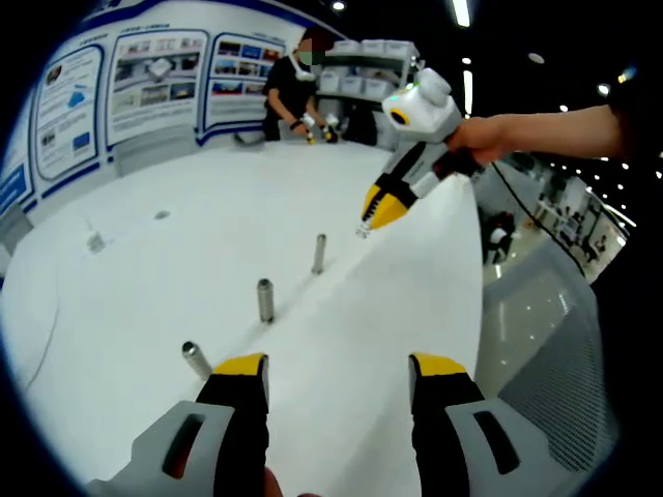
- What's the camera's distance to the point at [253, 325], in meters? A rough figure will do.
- 0.22m
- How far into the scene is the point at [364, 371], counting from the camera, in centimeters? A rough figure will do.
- 20cm
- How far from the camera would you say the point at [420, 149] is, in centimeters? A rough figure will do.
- 24cm
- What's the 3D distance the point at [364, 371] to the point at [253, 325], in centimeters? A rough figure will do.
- 13cm
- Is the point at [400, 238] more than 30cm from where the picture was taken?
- yes
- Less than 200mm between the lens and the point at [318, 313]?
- no
